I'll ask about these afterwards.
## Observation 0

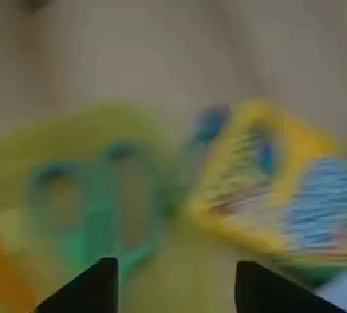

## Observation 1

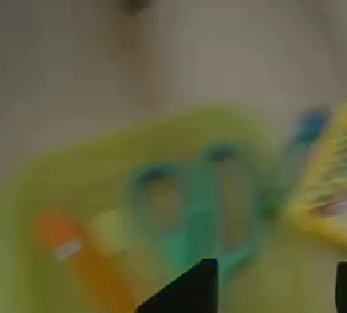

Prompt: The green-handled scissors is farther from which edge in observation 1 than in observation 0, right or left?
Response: left

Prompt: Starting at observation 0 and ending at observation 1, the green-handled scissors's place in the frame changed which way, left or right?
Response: right

